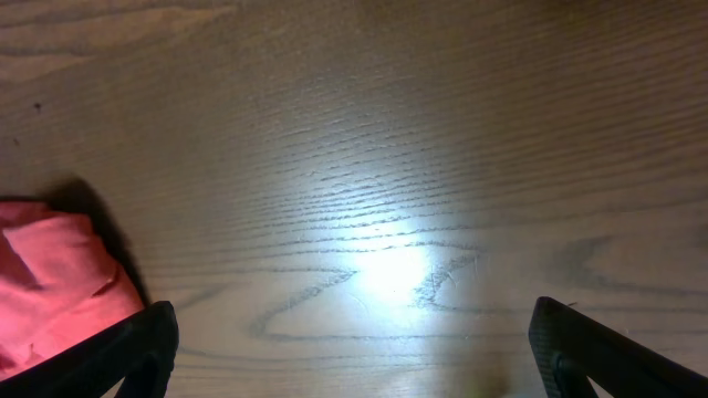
Give the along-axis distance from the fingertip plane to the cloth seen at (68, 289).
(a) 0.221 meters
(b) 0.132 meters
b
I need to center on the cloth. Shift left or right?
(a) right
(b) left
b
